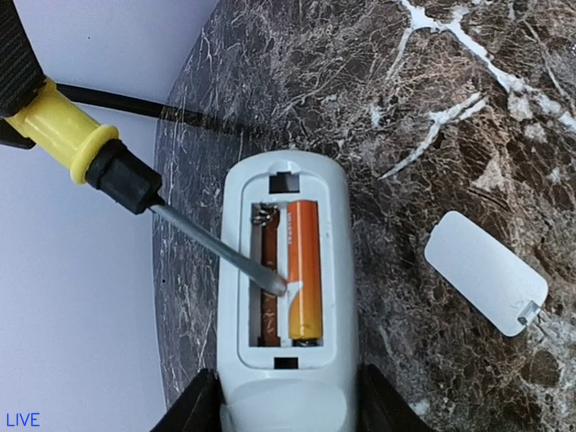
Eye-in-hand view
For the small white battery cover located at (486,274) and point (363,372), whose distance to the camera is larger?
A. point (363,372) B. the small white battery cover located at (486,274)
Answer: B. the small white battery cover located at (486,274)
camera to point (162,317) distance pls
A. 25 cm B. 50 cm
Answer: B. 50 cm
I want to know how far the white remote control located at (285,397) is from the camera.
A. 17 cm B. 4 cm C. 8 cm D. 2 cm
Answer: C. 8 cm
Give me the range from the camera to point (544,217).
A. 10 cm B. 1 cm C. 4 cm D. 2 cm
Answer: A. 10 cm
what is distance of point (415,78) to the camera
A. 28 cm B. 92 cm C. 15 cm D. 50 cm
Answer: C. 15 cm
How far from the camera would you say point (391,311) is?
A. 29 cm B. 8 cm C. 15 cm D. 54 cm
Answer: C. 15 cm
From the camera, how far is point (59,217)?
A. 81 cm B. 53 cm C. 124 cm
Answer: B. 53 cm
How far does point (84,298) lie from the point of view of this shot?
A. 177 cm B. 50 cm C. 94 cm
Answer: B. 50 cm
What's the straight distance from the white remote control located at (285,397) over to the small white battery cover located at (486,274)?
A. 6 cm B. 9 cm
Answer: B. 9 cm
